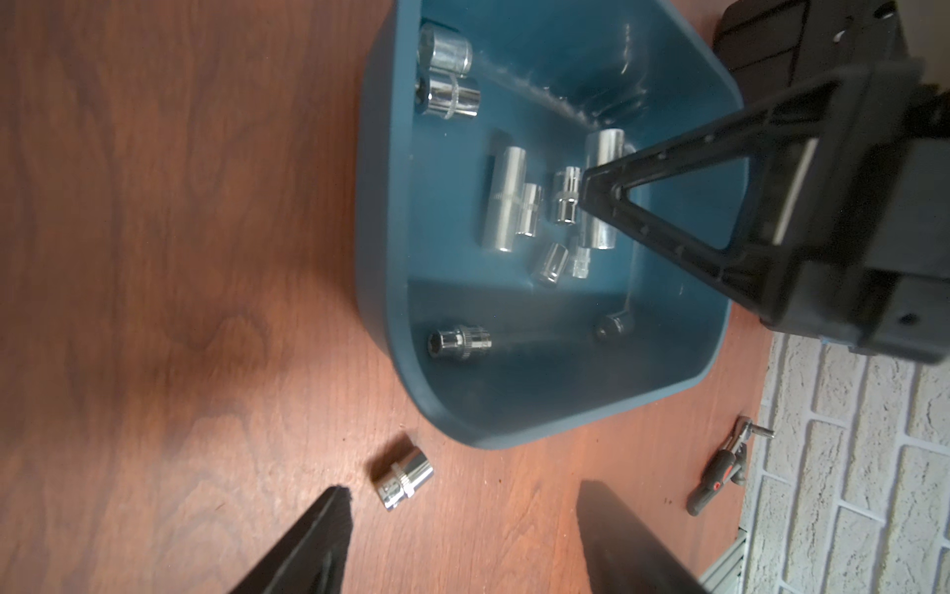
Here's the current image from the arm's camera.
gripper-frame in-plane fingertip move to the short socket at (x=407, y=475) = left: 2.8 centimetres, down: 4.7 centimetres
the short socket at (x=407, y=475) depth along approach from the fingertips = 4.0 centimetres
